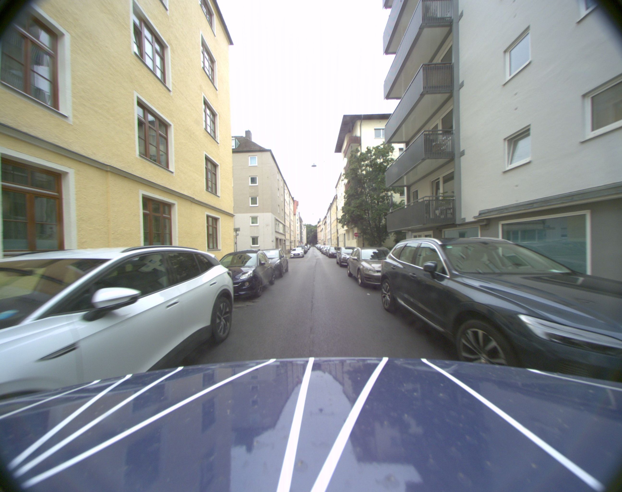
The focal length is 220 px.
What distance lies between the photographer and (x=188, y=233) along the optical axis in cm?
1002

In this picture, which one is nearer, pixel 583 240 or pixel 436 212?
pixel 583 240

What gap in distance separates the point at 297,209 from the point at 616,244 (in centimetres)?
7723

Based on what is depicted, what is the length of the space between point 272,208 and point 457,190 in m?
24.5

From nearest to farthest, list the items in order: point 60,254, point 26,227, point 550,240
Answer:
1. point 26,227
2. point 60,254
3. point 550,240

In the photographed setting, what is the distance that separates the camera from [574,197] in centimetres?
514

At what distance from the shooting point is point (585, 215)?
16.2 ft

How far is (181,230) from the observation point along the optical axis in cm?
957

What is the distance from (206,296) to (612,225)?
26.0 feet

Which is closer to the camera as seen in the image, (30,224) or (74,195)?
(30,224)

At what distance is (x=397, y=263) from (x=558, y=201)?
180 inches

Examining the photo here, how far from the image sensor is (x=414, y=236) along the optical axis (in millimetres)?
13292

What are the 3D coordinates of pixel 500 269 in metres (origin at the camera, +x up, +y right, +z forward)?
(-0.37, 3.32, 3.84)

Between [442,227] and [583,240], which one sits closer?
[583,240]

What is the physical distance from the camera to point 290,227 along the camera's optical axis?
175ft

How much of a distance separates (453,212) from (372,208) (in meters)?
16.6

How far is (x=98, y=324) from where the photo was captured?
160 centimetres

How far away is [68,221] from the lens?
5.24 meters

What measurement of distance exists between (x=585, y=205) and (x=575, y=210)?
188mm

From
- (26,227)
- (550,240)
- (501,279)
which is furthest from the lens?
(550,240)

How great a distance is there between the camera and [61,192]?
5174 mm

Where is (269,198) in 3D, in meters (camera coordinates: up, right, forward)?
(6.76, -5.84, 29.72)

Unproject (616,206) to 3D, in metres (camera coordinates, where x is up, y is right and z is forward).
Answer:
(0.83, 6.11, 4.39)
